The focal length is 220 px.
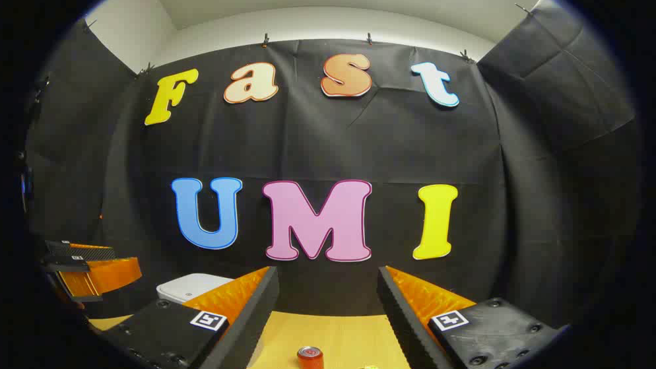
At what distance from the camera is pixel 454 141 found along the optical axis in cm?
67.9

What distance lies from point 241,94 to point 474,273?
1264 millimetres

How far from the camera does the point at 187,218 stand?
66.7 centimetres

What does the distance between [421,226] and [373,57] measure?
0.79m

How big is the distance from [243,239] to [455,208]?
2.546 feet

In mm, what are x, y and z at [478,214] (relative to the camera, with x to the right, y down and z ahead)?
(585, 139, 653)

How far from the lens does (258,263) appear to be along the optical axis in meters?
0.69

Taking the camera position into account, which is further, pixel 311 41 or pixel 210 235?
pixel 311 41

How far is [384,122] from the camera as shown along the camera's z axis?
69.3 centimetres

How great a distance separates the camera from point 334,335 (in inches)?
22.55

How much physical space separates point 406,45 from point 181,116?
1.09 metres

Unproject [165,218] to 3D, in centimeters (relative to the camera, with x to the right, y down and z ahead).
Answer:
(-65.6, 16.6, 65.6)

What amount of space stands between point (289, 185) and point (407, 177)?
0.40 meters

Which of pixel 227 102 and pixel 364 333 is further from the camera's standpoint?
pixel 227 102

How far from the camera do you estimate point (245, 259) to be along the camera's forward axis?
688 millimetres

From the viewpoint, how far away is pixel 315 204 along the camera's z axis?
675mm

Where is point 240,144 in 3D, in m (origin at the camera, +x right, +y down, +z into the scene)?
(-0.313, -0.162, 0.696)

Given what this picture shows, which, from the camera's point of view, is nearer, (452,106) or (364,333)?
(364,333)

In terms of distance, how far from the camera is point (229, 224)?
67.8cm

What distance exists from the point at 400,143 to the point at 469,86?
1.774 ft

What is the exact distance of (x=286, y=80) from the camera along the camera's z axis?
711 mm
